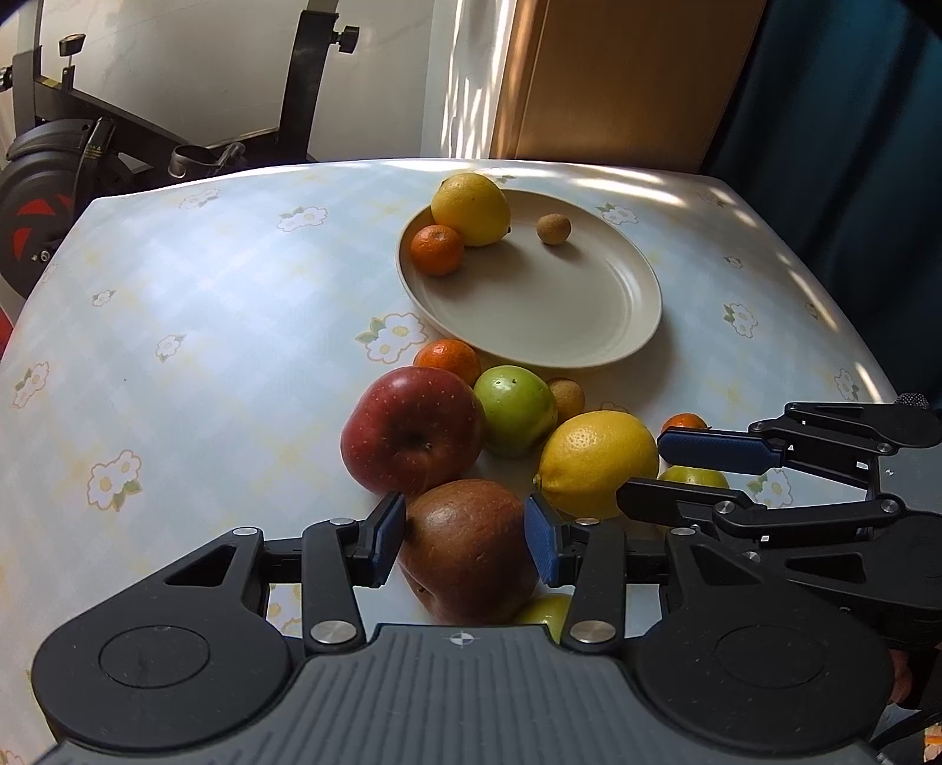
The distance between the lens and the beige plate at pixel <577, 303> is 0.316 m.
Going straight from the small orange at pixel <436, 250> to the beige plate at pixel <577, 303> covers 0.110 m.
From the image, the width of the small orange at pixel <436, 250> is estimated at 0.038 m.
